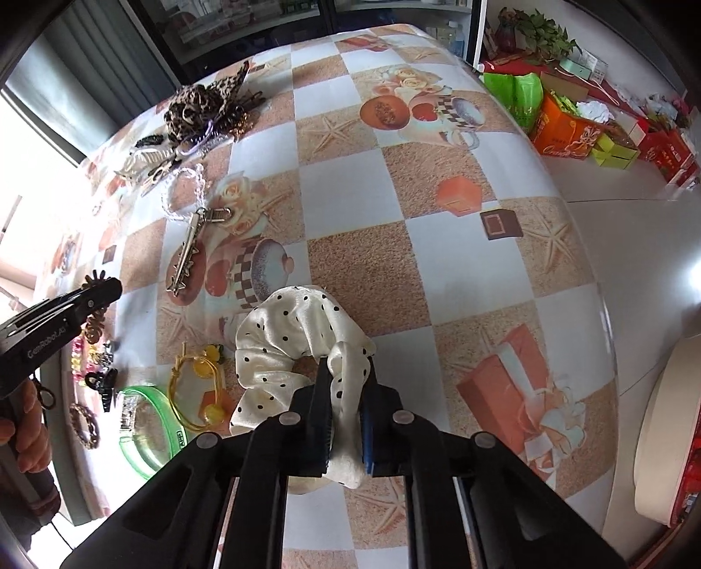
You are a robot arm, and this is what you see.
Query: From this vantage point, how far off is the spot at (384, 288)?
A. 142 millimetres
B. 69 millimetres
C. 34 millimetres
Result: A.
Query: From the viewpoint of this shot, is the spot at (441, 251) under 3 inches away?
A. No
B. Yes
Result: A.
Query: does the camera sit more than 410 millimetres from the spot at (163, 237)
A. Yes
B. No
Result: B.
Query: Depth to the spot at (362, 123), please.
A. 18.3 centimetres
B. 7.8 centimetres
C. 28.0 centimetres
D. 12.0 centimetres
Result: A.
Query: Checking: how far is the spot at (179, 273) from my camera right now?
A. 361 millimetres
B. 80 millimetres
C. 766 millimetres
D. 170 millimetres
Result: D.
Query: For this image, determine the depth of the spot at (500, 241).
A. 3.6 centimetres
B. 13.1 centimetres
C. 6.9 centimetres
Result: B.
